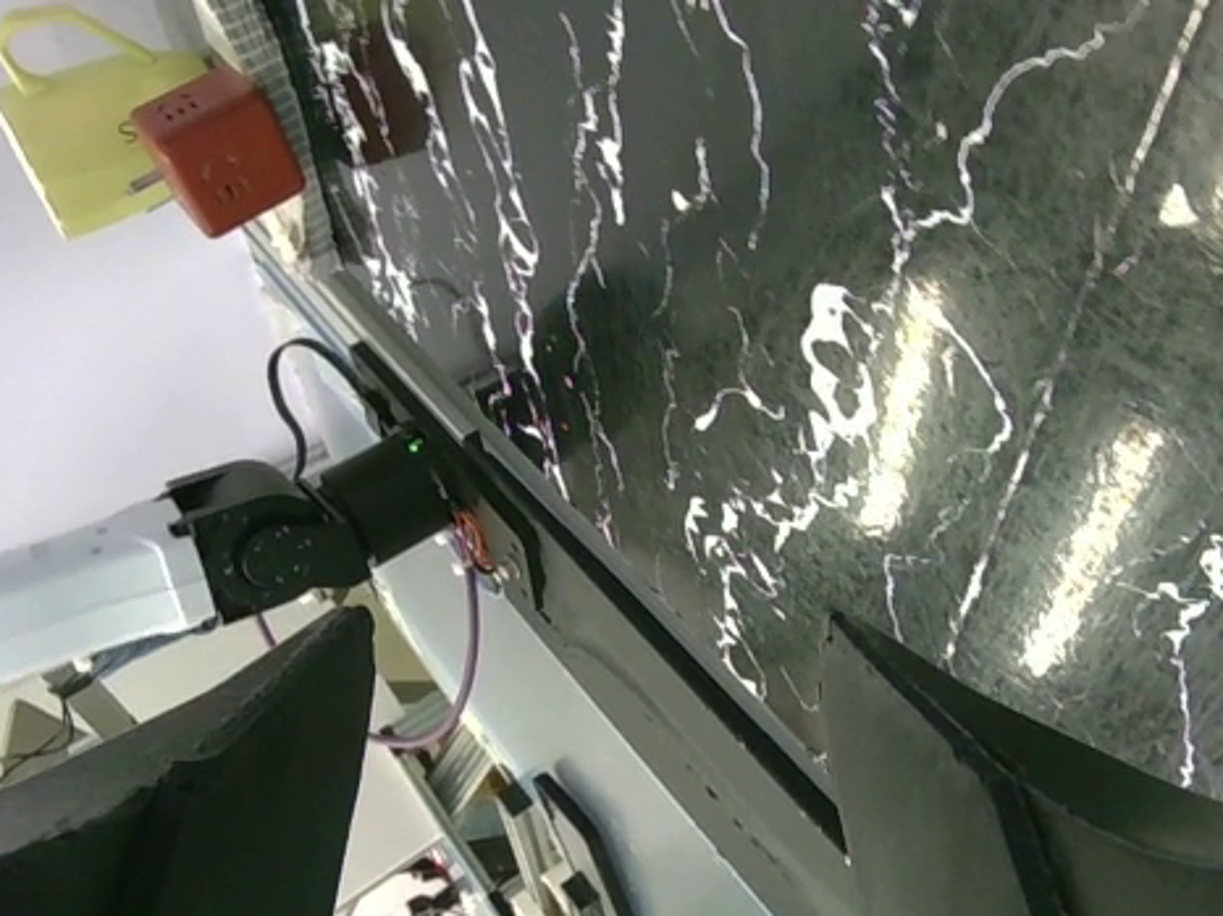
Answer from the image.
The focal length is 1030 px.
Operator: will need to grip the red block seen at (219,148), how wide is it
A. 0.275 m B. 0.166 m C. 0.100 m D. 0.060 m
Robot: D
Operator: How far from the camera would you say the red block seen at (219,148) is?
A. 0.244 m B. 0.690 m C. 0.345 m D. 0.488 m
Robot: D
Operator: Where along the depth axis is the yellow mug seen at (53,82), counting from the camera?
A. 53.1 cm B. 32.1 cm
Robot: A
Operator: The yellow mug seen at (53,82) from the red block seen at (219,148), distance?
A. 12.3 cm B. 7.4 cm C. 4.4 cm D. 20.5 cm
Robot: A
